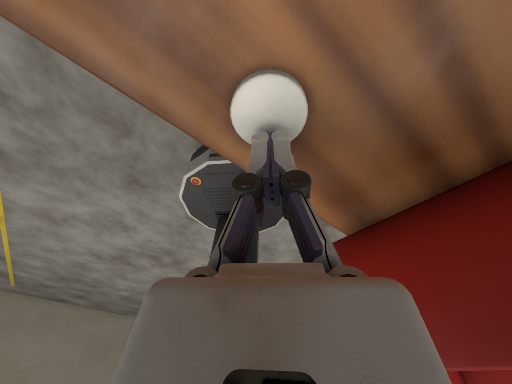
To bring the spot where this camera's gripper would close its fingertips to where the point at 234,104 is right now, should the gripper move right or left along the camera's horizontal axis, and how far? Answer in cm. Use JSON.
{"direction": "left", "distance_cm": 2.3}

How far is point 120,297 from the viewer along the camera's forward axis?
3.037m

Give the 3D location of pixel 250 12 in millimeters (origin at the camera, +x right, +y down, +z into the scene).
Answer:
(-3, -90, 104)

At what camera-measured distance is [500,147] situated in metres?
0.151

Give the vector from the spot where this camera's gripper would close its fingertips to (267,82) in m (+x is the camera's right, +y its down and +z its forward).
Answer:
(-0.003, -0.041, -0.016)

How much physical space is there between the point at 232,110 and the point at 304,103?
45mm

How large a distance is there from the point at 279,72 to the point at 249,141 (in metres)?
0.047

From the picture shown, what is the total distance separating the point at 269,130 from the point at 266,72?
0.112 ft

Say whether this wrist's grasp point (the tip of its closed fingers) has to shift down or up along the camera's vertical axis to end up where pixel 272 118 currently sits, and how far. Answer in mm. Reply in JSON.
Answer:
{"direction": "up", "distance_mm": 26}

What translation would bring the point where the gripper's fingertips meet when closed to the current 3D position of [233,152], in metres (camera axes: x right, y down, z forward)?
(-0.028, -0.010, 0.030)

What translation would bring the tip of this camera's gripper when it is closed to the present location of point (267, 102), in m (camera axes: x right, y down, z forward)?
(-0.003, -0.033, -0.009)

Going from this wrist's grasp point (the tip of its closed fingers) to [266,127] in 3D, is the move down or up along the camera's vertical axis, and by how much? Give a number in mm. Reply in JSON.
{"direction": "up", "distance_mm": 21}

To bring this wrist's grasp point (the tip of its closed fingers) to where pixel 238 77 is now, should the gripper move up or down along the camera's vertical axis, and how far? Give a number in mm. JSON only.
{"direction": "up", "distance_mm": 48}

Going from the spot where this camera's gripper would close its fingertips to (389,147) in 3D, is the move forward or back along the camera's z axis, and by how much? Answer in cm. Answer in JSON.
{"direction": "forward", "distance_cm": 2.1}

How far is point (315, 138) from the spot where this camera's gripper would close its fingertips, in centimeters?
4.2

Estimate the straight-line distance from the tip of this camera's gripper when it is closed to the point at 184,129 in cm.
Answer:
6.9

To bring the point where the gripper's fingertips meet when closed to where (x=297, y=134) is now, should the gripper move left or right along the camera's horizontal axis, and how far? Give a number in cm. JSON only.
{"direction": "right", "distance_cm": 1.8}

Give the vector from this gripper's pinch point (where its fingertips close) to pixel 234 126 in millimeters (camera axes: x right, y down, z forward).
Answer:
(-24, -23, 5)

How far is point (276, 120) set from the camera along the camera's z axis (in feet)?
0.438

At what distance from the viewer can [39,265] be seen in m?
2.333
